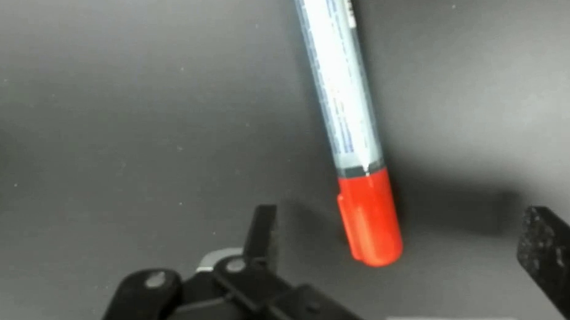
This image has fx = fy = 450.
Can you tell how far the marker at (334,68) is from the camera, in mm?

149 mm

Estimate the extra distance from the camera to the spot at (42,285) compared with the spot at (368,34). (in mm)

45 mm

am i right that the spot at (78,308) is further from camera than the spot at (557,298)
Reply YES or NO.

YES

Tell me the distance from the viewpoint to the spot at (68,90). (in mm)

182 mm

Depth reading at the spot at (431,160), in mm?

168 mm

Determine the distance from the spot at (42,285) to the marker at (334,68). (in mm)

159 mm

